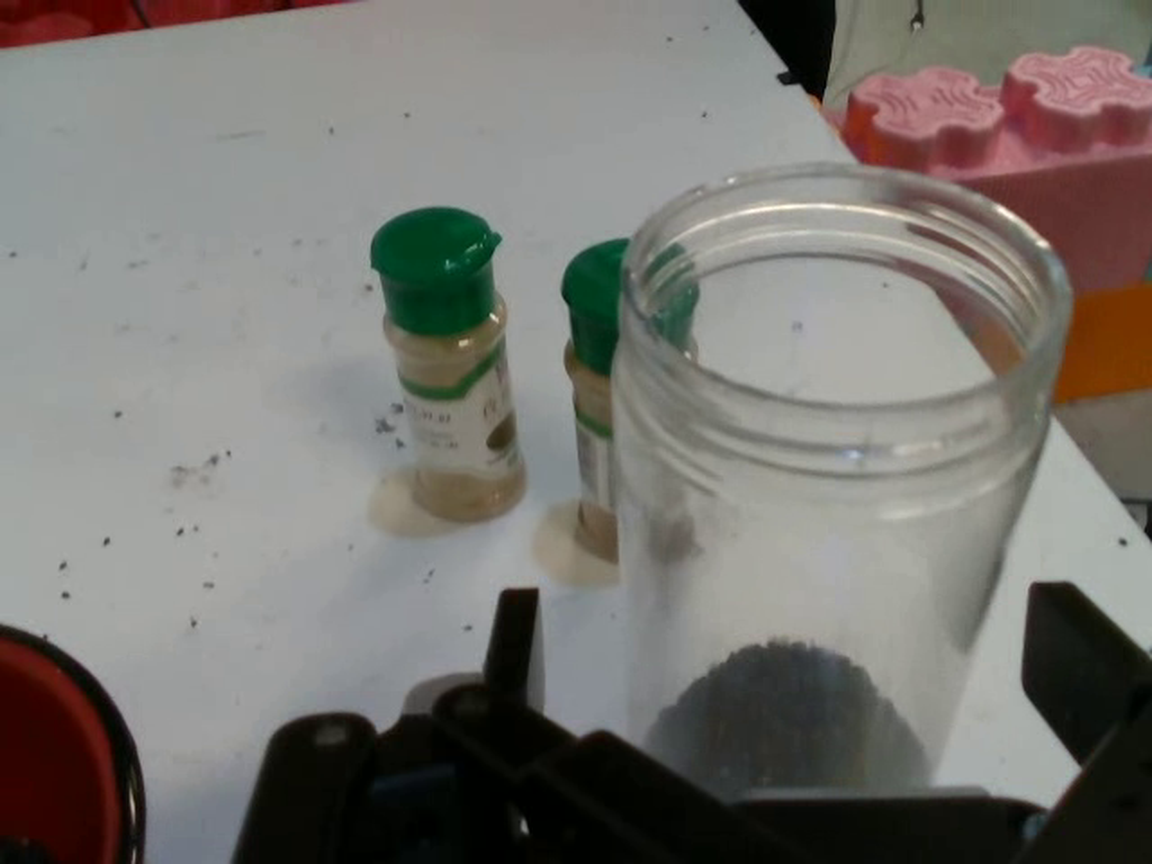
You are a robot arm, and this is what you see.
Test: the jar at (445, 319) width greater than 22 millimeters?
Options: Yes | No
Yes
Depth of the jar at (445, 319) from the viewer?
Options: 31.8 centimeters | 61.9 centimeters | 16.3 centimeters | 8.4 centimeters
31.8 centimeters
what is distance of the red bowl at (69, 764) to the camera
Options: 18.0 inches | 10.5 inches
10.5 inches
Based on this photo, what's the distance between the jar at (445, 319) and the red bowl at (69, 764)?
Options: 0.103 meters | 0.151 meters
0.151 meters
